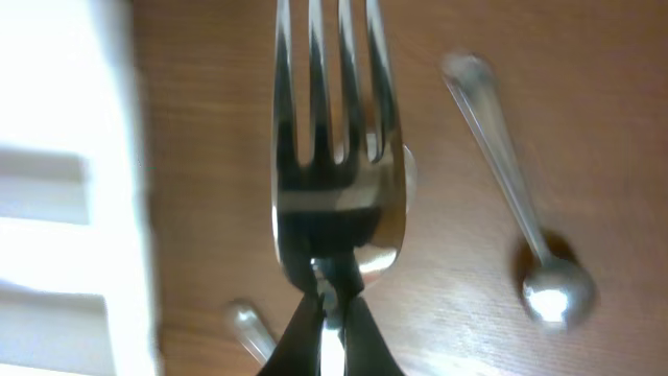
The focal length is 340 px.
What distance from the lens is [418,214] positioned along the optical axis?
0.696 ft

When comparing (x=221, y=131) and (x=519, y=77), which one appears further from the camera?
(x=221, y=131)

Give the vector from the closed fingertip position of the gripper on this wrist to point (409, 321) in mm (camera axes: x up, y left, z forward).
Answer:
(-57, -54, 135)

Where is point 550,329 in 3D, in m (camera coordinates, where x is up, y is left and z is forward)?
(-0.094, -0.144, 0.220)

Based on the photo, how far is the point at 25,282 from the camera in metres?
0.259

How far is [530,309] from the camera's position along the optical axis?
21.8 centimetres

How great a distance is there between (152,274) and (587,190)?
11.45 inches

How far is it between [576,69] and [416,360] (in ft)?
0.681

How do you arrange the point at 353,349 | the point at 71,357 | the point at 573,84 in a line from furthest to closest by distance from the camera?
the point at 71,357 → the point at 573,84 → the point at 353,349

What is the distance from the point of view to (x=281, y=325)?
0.796 ft

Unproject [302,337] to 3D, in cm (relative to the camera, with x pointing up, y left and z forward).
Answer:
(-3.0, 0.6, 6.7)

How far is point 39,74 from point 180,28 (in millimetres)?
104

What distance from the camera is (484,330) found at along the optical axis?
8.86 inches

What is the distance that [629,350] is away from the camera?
0.217 m

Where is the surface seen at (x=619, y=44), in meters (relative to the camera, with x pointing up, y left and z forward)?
(0.076, -0.154, 0.179)

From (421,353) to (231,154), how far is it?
188mm

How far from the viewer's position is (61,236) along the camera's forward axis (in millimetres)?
248

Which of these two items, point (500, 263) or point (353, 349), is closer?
point (353, 349)

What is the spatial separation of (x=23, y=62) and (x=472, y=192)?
0.980ft

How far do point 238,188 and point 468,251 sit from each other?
0.502 feet

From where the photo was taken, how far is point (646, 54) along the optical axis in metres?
0.178

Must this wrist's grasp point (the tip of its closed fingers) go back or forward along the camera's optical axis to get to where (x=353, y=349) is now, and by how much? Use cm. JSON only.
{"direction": "back", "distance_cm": 3.2}

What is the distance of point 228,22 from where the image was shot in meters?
0.199

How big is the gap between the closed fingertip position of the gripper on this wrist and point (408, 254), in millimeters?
134

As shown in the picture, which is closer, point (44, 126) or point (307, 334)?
point (307, 334)

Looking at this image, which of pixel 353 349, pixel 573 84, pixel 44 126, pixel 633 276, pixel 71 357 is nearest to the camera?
pixel 353 349

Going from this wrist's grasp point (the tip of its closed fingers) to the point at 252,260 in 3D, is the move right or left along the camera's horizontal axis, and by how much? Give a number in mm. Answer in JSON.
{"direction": "left", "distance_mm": 54}
